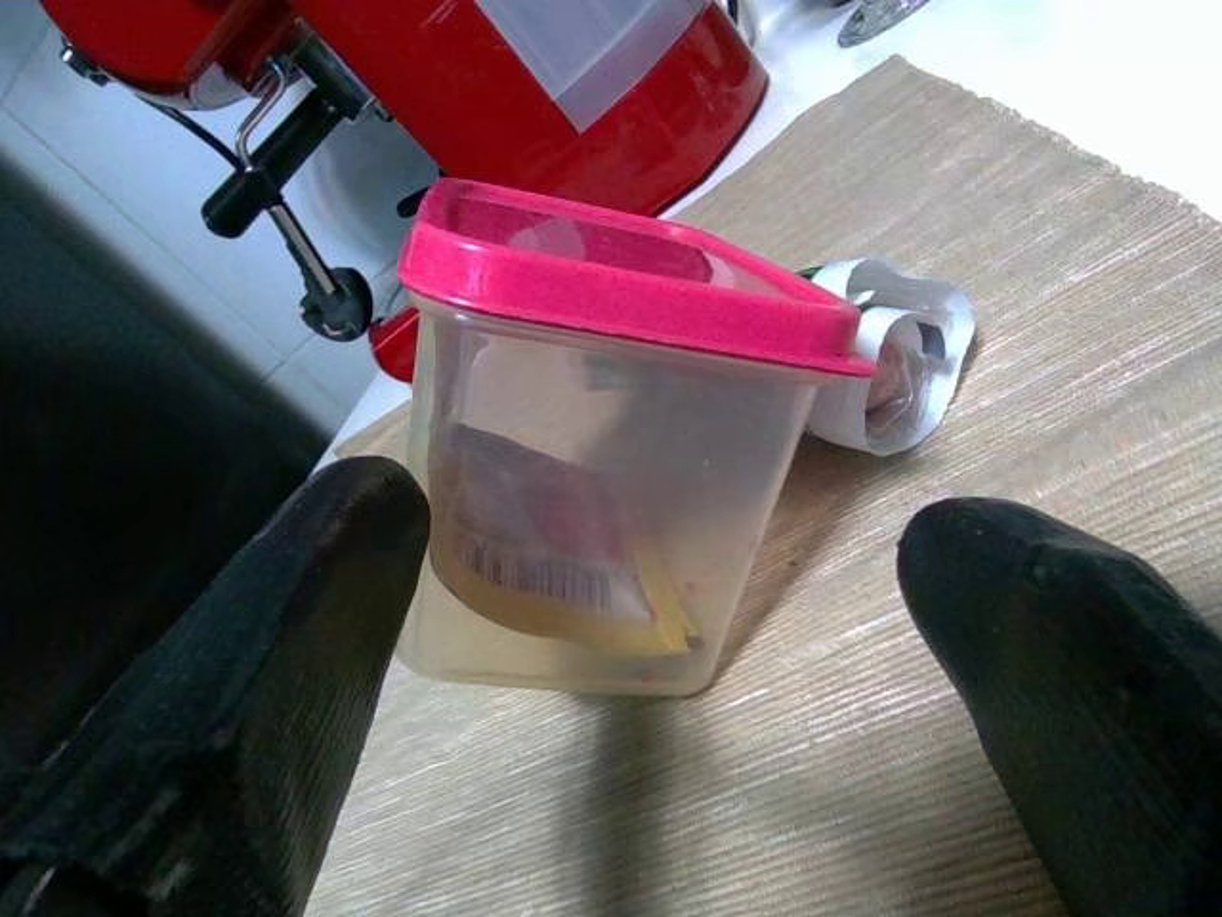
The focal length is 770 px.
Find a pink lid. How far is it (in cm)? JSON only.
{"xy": [503, 253], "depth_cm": 9.7}
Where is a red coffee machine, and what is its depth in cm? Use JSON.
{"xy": [608, 104], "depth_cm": 34.9}
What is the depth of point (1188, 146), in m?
0.138
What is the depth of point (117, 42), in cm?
35.0
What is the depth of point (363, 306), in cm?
47.3
